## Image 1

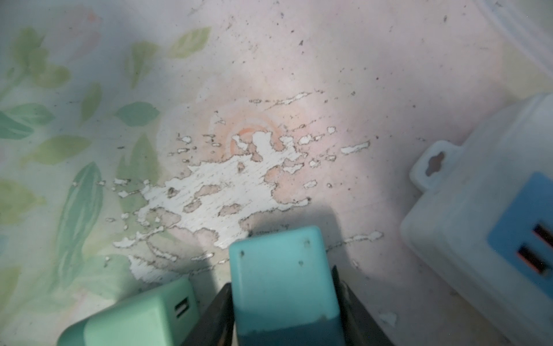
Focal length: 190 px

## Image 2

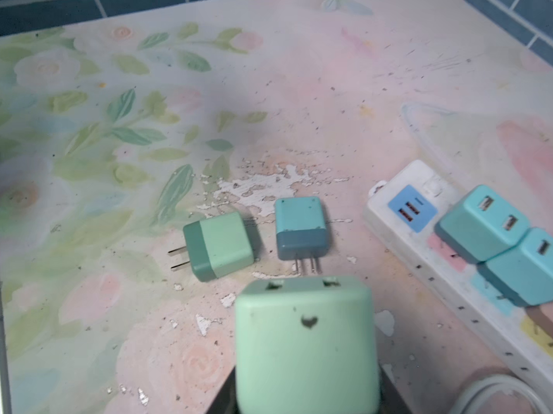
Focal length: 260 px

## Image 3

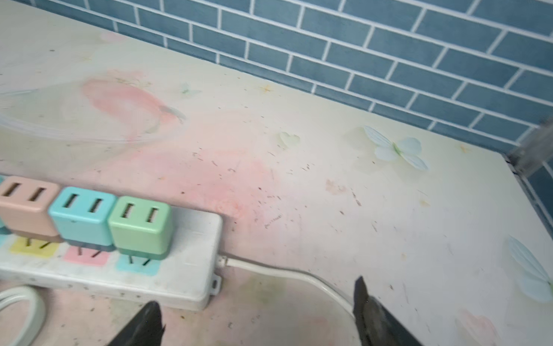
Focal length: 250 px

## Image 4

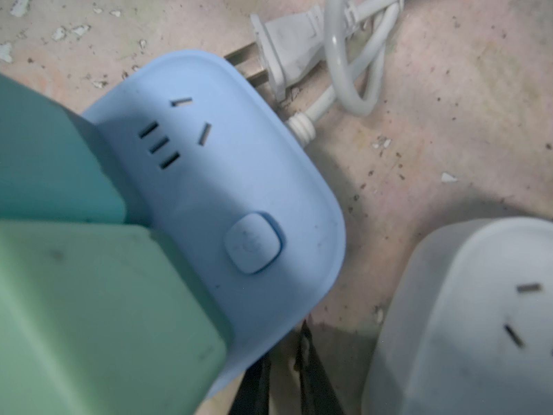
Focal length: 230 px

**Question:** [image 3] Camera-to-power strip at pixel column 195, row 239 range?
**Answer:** 23.1 centimeters

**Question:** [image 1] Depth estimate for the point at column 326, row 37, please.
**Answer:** 12.2 centimeters

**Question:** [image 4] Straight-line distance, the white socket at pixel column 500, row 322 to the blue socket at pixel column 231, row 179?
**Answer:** 8.9 centimeters

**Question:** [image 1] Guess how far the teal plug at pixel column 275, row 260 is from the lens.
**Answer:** 7.8 centimeters

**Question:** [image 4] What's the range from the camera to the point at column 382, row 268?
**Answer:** 9.6 centimeters

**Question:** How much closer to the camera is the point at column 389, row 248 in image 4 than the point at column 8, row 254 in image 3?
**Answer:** 8.9 centimeters

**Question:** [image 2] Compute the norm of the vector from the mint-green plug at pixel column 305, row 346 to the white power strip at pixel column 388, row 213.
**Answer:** 17.5 centimeters

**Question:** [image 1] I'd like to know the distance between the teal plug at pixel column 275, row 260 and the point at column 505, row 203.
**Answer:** 8.9 centimeters

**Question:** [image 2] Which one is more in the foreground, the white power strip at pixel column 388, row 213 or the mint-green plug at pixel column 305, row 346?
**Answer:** the mint-green plug

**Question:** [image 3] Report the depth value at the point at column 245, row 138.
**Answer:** 38.6 centimeters

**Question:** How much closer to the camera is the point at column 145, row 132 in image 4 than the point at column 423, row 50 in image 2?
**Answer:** 31.0 centimeters

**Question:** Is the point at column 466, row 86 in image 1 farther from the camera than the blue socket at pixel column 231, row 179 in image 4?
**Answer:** yes

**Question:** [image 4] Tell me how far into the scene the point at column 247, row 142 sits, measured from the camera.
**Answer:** 7.9 centimeters

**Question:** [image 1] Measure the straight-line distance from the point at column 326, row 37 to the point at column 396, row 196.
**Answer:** 10.0 centimeters

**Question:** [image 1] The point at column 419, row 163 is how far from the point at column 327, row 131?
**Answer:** 5.0 centimeters

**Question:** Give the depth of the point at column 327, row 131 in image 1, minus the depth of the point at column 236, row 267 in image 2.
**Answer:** -10.2 centimeters

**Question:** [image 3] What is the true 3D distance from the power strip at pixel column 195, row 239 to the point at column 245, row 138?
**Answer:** 19.1 centimeters

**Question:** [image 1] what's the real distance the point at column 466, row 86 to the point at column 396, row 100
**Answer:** 4.1 centimeters

